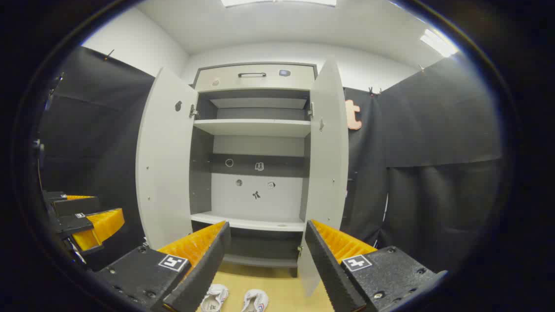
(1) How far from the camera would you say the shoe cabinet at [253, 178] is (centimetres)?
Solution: 82 cm
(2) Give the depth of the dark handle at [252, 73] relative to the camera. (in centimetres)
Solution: 57 cm
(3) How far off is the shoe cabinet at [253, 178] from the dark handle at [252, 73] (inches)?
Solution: 23 in
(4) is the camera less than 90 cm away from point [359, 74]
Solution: Nope
